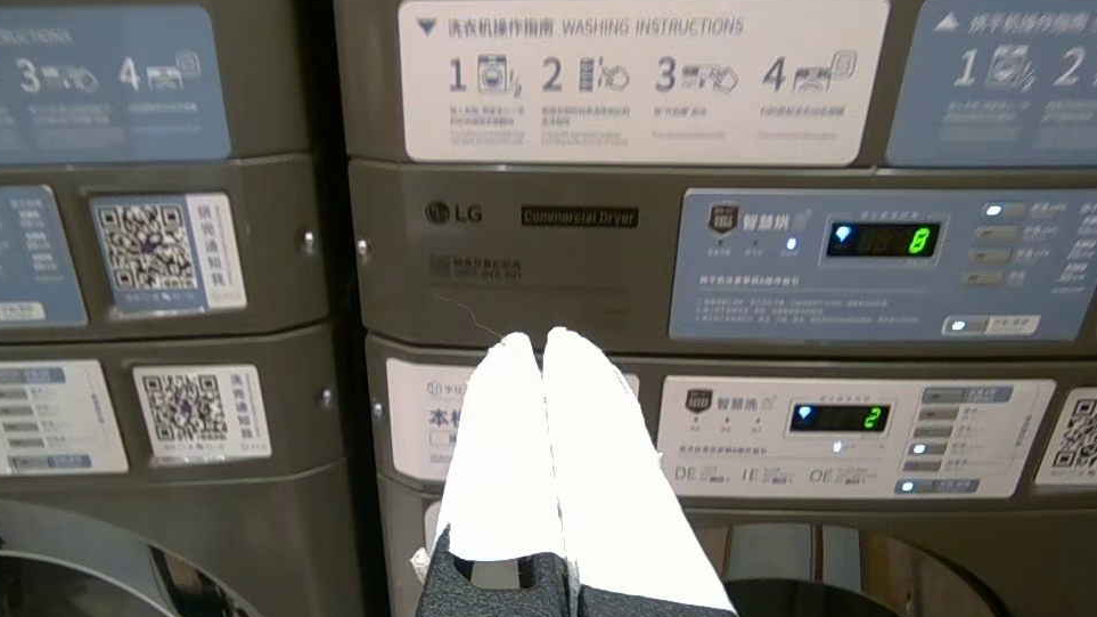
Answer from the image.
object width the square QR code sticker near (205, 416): 98 mm
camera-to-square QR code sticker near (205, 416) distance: 606 mm
